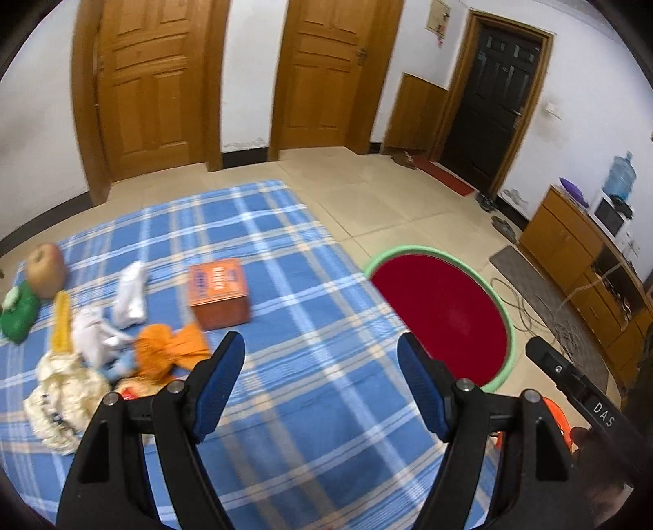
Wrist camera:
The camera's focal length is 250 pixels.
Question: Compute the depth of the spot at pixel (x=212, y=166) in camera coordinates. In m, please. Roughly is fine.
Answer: Close to 1.53 m.

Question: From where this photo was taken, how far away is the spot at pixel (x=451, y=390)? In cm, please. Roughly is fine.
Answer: I'd say 7 cm.

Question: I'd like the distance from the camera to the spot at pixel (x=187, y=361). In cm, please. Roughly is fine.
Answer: 17 cm.

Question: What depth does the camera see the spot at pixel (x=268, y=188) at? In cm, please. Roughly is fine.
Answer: Estimated at 40 cm.

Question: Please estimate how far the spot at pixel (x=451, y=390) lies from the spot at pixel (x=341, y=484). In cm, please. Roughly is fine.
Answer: About 14 cm apart.

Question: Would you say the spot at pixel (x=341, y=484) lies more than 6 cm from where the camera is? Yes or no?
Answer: yes

